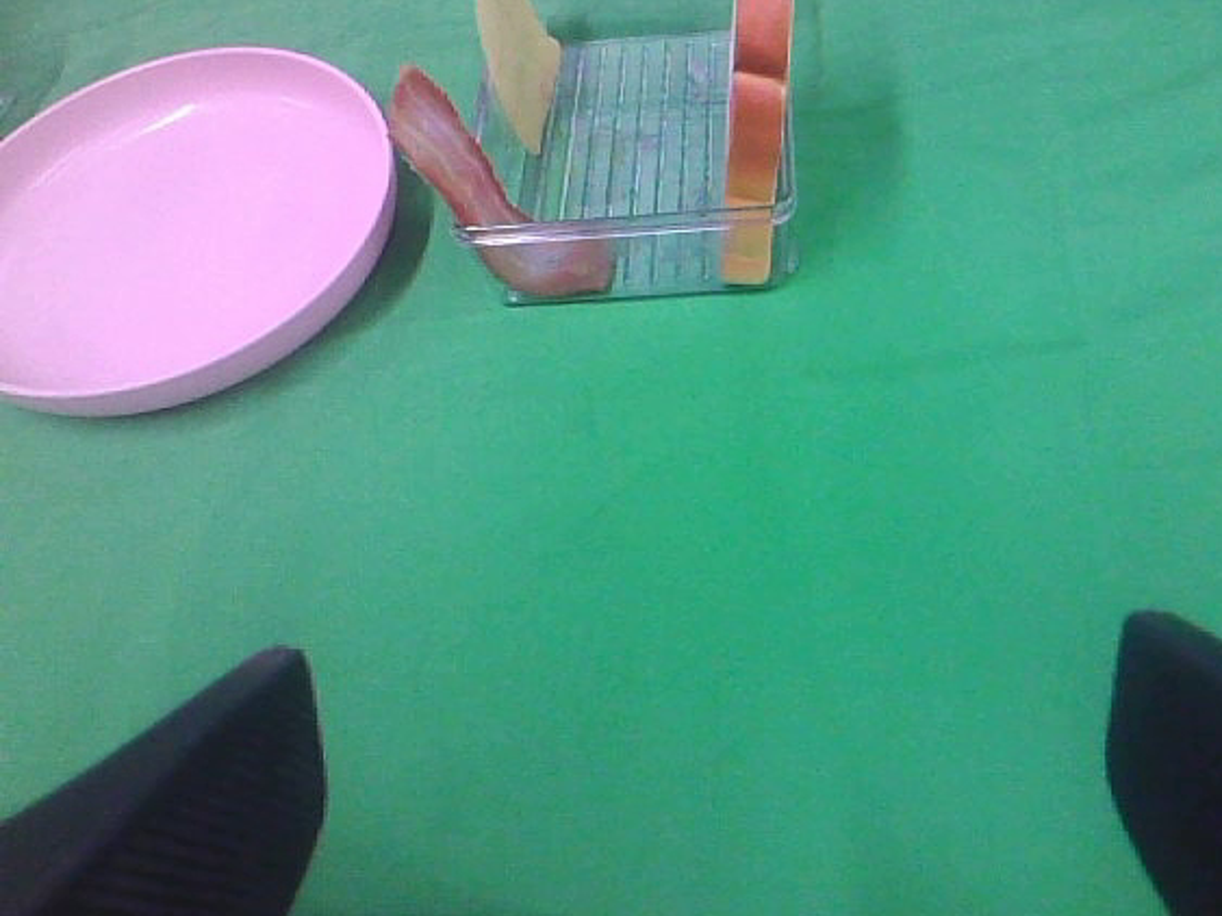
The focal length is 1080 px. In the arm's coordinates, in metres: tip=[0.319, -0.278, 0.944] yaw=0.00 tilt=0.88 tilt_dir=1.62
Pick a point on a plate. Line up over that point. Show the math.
Plate: pixel (200, 202)
Going straight down, the gripper lands at: (721, 909)
Error right in the image ≈ -0.226 m
Error up in the image ≈ 0.296 m
Image right, in the arm's axes = (cos(yaw), sin(yaw)) = (cos(0.00), sin(0.00)) = (1.000, 0.000)
Image up, in the arm's axes = (-sin(yaw), cos(yaw)) = (0.000, 1.000)
Move = error right × image right + error up × image up = -0.226 × (1.000, 0.000) + 0.296 × (0.000, 1.000) = (-0.226, 0.296) m
Goal = tip + move = (0.319, -0.278) + (-0.226, 0.296) = (0.093, 0.018) m
Length of the move = √((-0.226)² + 0.296²) = 0.372 m
Lined up already (within 0.02 m)? 0.372 ≥ 0.02, so no
